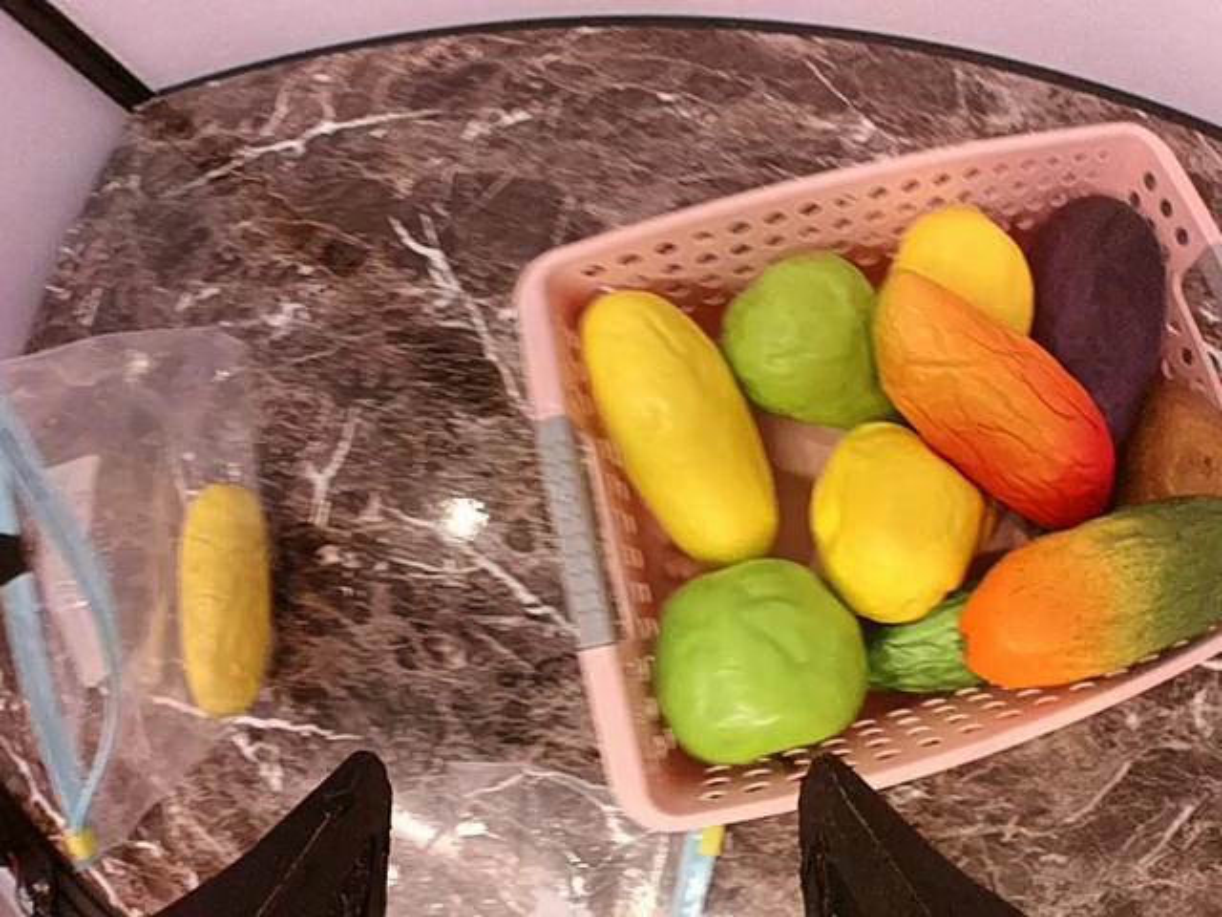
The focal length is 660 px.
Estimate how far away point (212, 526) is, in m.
0.29
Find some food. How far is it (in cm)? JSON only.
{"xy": [760, 654], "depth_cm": 19.6}
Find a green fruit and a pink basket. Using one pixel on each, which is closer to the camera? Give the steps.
Green fruit: at (795, 335), depth: about 22.6 cm
Pink basket: at (694, 256), depth: about 25.0 cm
Comparison: 22.6 < 25.0
Answer: green fruit
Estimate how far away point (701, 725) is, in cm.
19.9
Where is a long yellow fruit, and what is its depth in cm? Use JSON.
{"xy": [222, 554], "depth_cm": 28.4}
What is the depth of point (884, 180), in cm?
22.0
